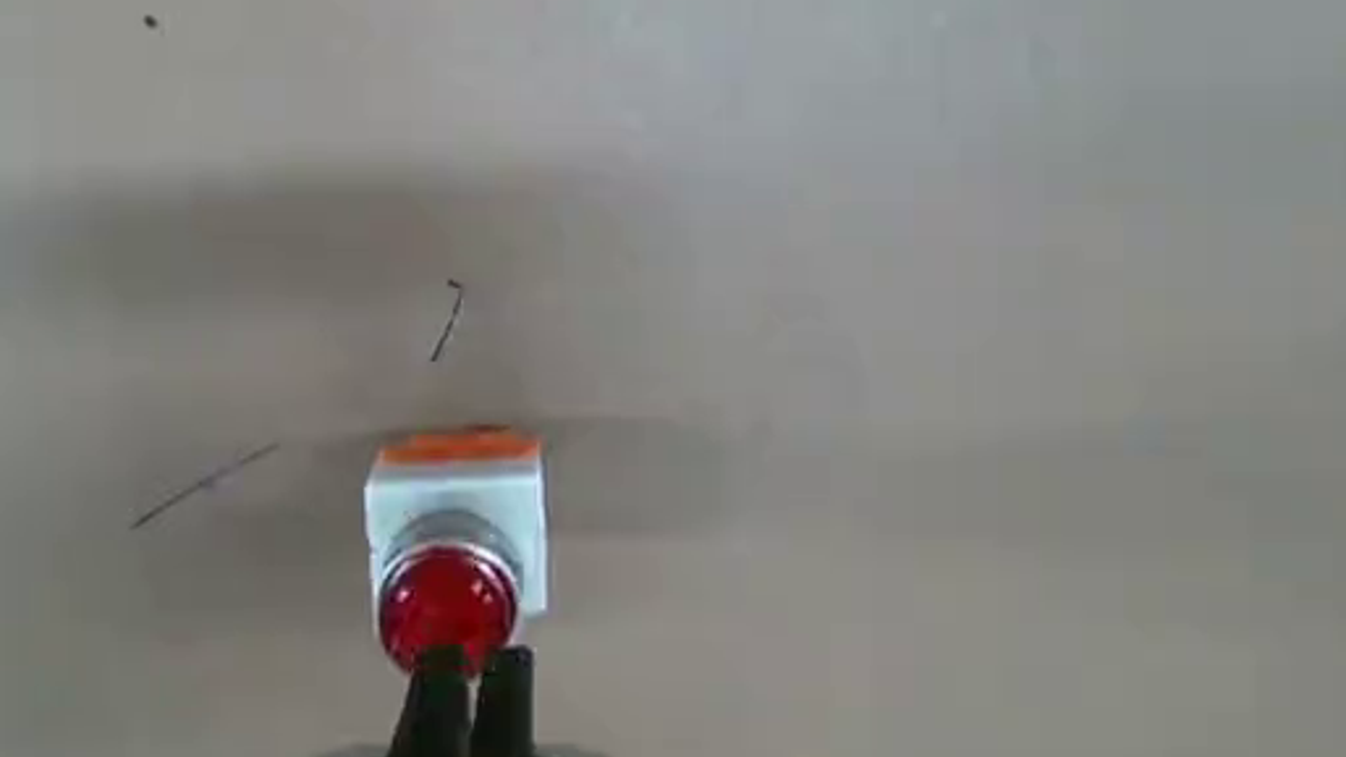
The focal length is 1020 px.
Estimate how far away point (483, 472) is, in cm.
20.9
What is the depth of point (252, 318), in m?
0.247
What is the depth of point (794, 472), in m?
0.255
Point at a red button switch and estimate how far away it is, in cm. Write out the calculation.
Pixel: (446, 598)
Endpoints: (380, 605), (514, 611)
Apparent size = √((514 - 380)² + (611 - 605)²) = 134 px
Physical size ≈ 2.4 cm
Depth = focal length × physical size / apparent size = 1020 × 2.4 / 134 = 18.3 cm
